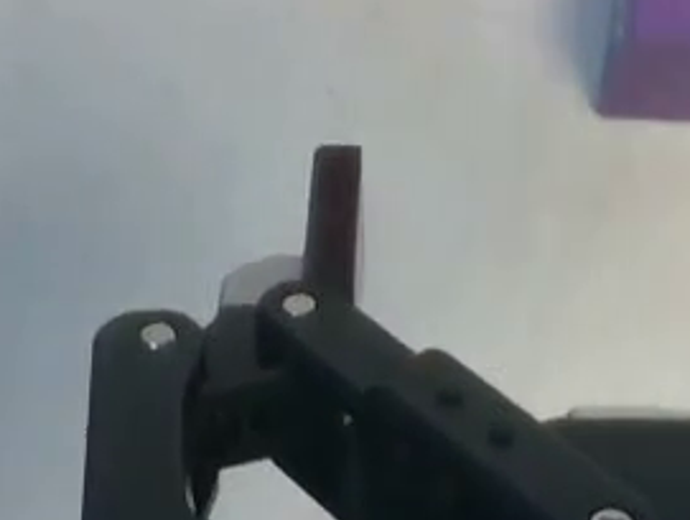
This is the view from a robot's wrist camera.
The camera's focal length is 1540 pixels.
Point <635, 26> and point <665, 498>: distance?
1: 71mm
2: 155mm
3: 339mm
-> 2
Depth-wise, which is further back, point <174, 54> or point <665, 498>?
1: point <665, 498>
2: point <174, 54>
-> 2
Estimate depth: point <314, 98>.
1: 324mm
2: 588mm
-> 1
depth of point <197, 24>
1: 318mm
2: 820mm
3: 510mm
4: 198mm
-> 1
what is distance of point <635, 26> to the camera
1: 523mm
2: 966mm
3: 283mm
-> 3
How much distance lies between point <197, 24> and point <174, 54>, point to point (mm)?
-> 8mm
